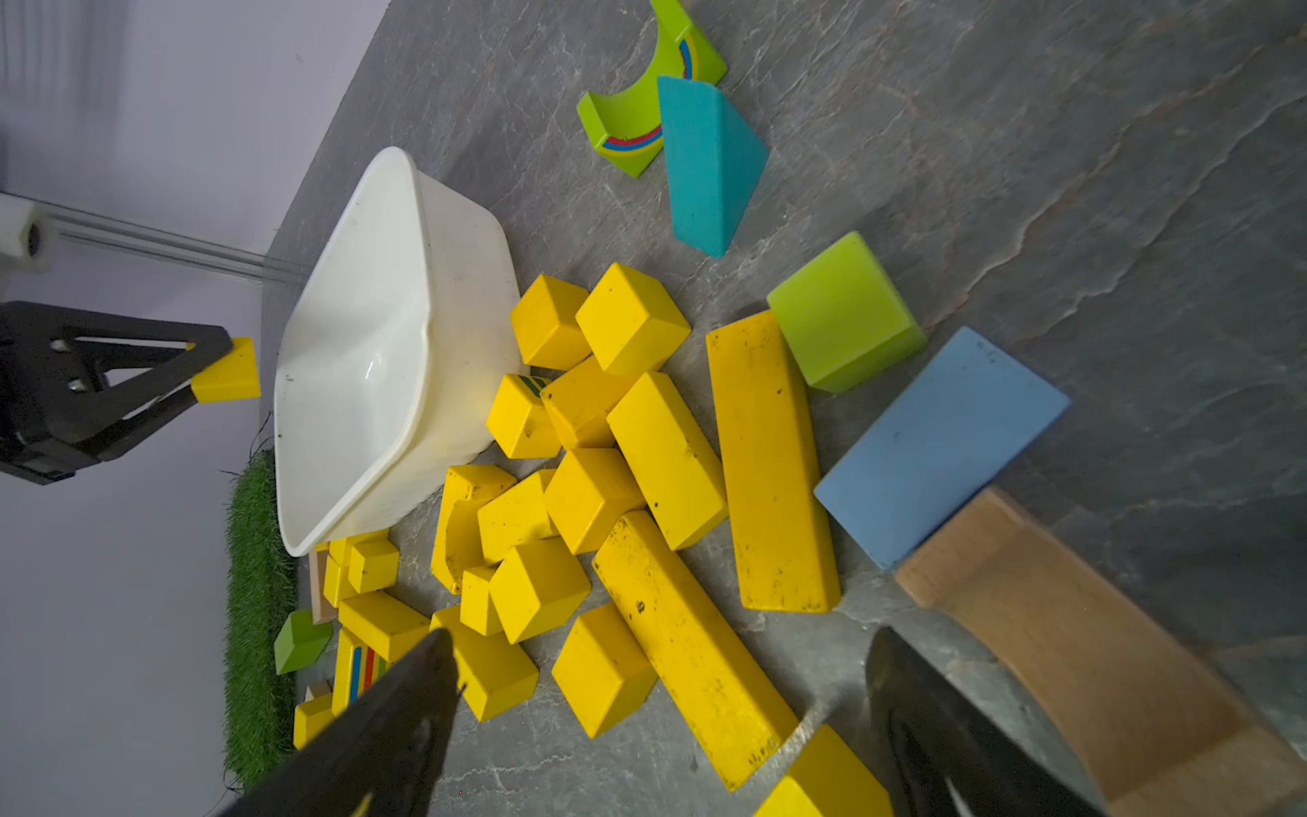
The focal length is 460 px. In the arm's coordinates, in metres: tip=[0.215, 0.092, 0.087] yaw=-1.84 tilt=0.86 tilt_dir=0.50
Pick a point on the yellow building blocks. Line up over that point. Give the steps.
Yellow building blocks: at (669, 460)
Where the gripper would land: (786, 590)
Offset right in the picture ≈ -0.046 m
Offset up in the picture ≈ 0.038 m
Picture right, in the arm's axes = (cos(yaw), sin(yaw)) = (cos(-1.84), sin(-1.84)) = (-0.266, -0.964)
Picture up, in the arm's axes = (-sin(yaw), cos(yaw)) = (0.964, -0.266)
Move = offset right × picture right + offset up × picture up = -0.046 × (-0.266, -0.964) + 0.038 × (0.964, -0.266) = (0.049, 0.034) m
Target = tip + move = (0.215, 0.092) + (0.049, 0.034) = (0.264, 0.126) m
Distance to move = √(0.049² + 0.034²) = 0.060 m
Lined up already (within 0.02 m)? 0.060 ≥ 0.02, so no
